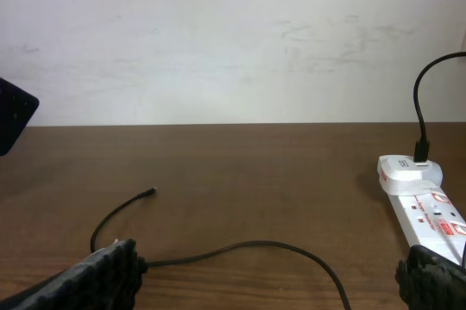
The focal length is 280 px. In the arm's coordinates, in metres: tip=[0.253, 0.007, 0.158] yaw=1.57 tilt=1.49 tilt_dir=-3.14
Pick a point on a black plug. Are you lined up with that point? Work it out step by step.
Black plug: at (421, 154)
Where the gripper would land if it went straight down: below the image
Error right in the image ~ 0.179 m
Error up in the image ~ 0.241 m
Image right, in the arm's axes = (cos(yaw), sin(yaw)) = (cos(1.57), sin(1.57)) = (0.001, 1.000)
Image up, in the arm's axes = (-sin(yaw), cos(yaw)) = (-1.000, 0.001)
Move = error right * image right + error up * image up = 0.179 * (0.001, 1.000) + 0.241 * (-1.000, 0.001) = (-0.241, 0.179) m
New position = tip + move = (0.253, 0.007) + (-0.241, 0.179) = (0.012, 0.186) m
Length of the move = sqrt((-0.241)**2 + 0.179**2) = 0.300 m
Lined up (within 0.02 m)? 0.300 >= 0.02, so no
